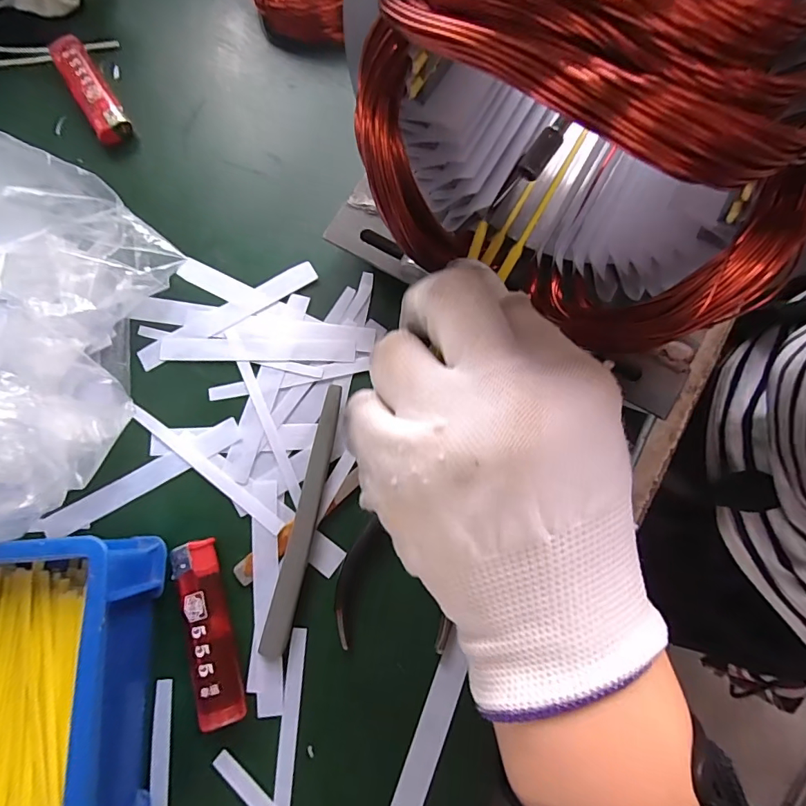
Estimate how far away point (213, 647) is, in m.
0.213
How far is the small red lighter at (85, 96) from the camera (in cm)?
29.1
